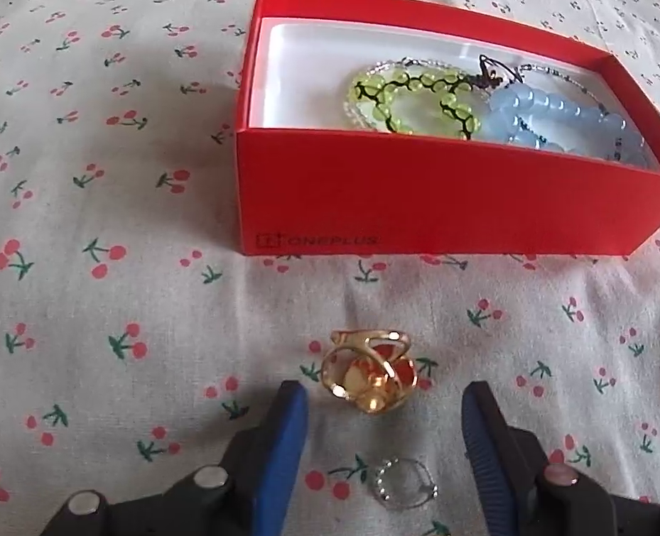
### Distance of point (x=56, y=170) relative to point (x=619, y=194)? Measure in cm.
21.4 cm

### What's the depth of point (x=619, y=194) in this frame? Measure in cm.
13.2 cm

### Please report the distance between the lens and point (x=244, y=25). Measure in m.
0.215 m

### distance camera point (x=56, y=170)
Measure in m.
0.146 m

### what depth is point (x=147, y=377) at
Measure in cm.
11.5 cm

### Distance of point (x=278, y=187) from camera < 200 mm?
yes

